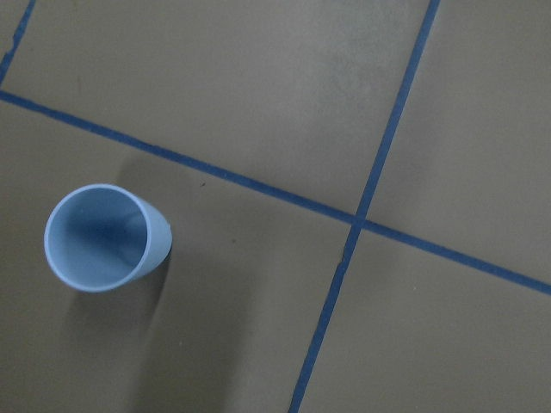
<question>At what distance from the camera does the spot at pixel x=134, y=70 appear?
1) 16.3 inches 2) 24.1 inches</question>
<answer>1</answer>
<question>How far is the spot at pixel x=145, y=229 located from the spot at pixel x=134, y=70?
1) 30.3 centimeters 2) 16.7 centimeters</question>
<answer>2</answer>
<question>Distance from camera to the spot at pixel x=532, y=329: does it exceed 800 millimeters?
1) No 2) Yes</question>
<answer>1</answer>
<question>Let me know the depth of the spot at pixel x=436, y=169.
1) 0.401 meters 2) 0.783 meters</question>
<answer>1</answer>
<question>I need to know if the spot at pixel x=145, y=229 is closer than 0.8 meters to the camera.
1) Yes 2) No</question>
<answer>1</answer>
